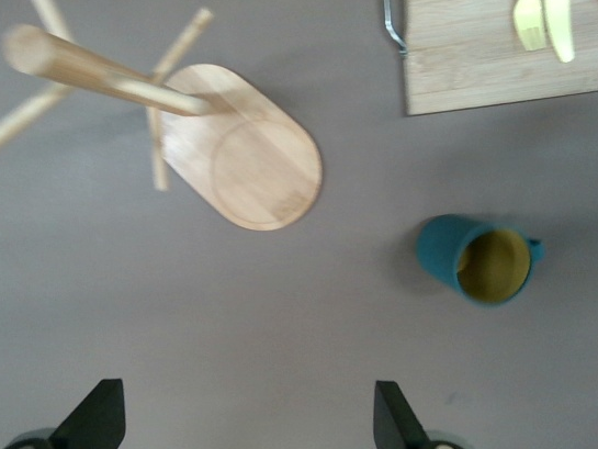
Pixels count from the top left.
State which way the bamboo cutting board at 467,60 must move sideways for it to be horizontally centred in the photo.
left
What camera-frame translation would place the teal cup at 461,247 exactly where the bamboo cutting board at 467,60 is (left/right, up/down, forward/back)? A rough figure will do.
29 millimetres right, 198 millimetres up, 48 millimetres forward
